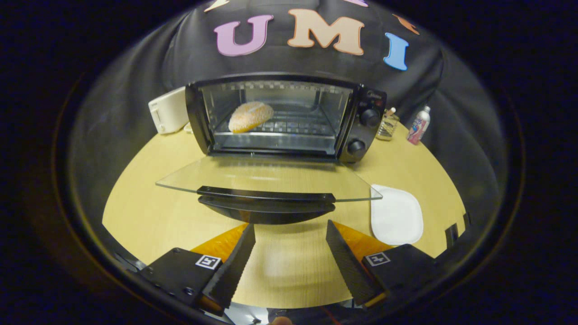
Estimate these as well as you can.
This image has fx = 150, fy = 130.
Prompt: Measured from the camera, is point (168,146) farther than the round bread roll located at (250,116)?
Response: Yes.

